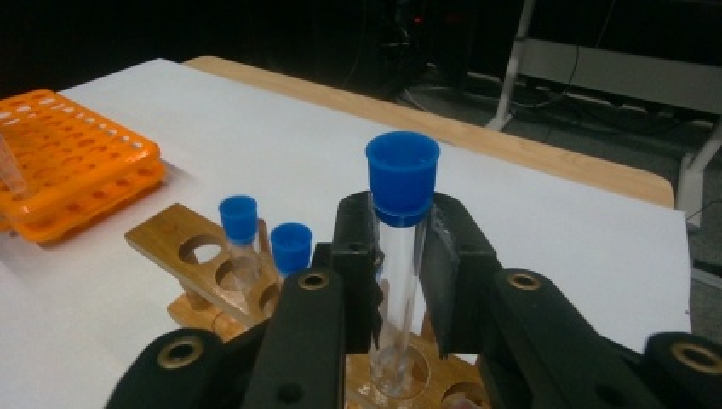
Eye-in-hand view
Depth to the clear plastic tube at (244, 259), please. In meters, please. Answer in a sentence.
That's 0.171 m.
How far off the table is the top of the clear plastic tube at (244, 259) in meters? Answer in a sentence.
Its top is 0.106 m up.
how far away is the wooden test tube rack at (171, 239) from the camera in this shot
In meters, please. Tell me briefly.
Roughly 0.200 m from the viewpoint.
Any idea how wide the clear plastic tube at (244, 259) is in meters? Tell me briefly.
Around 0.013 m, I'd say.
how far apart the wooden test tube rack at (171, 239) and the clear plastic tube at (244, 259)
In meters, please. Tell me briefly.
About 0.058 m, straight-line.
